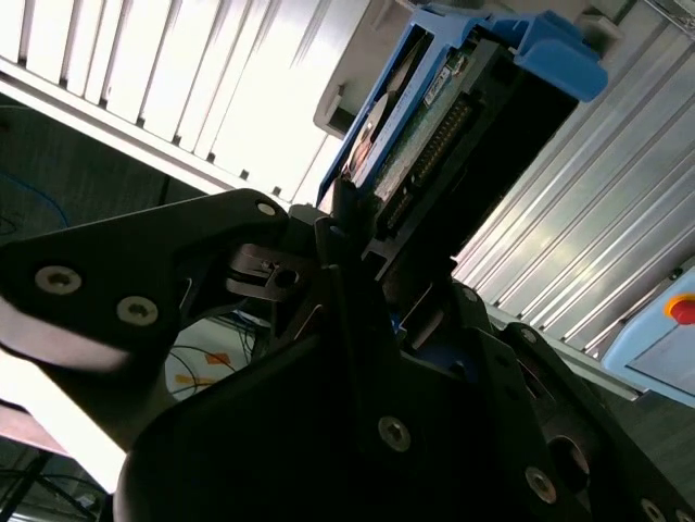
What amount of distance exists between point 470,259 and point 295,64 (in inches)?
11.72

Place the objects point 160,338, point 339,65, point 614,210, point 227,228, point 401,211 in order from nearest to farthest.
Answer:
point 160,338 < point 227,228 < point 401,211 < point 339,65 < point 614,210

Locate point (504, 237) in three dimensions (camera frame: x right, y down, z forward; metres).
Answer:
(0.187, -0.025, 0.509)

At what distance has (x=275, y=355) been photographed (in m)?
0.08

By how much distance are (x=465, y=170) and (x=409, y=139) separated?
0.03 m

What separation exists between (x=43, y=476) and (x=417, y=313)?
3.580 feet

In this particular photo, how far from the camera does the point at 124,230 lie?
8.4 centimetres

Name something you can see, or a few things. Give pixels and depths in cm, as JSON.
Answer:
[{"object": "disk", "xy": [456, 120], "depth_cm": 11.2}]

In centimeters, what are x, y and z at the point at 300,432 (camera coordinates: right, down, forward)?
(-0.7, 2.7, 6.7)

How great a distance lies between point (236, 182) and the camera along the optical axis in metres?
0.48

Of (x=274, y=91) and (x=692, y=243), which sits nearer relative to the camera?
(x=274, y=91)

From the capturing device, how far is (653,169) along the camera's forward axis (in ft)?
1.51

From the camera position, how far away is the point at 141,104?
441mm

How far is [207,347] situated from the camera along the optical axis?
5.011 ft

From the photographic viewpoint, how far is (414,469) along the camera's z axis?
64 millimetres

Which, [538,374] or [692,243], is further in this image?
[692,243]

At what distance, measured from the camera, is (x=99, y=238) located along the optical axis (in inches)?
3.14

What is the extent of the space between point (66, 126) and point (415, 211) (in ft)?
4.65
